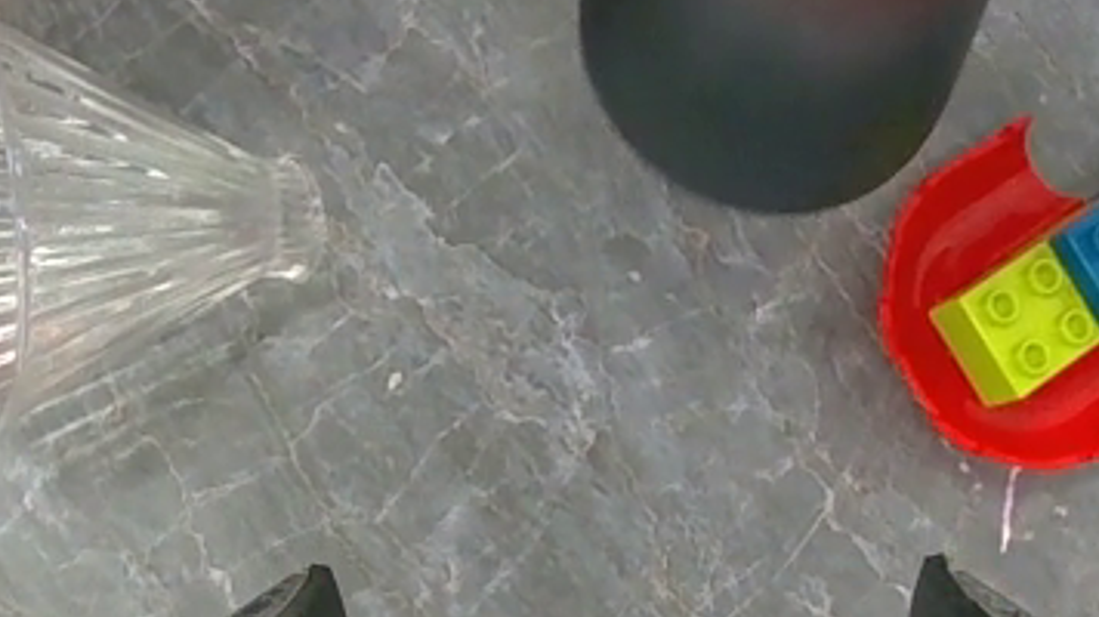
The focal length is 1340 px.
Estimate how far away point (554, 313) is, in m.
0.376
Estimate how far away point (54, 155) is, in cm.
33.7
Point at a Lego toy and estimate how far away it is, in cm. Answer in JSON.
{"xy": [1017, 328], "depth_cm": 35.8}
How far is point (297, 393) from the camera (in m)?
0.357
